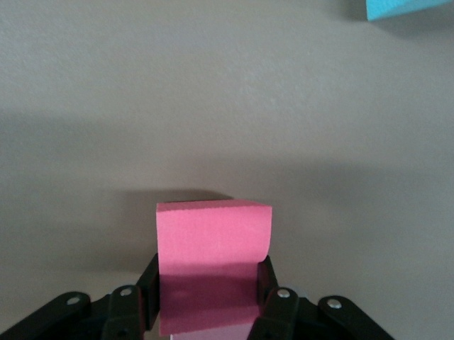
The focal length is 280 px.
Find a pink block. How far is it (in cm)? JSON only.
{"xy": [213, 242], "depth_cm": 13.7}
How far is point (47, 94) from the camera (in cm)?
16.9
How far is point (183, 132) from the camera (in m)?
0.190
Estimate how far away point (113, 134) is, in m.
0.182
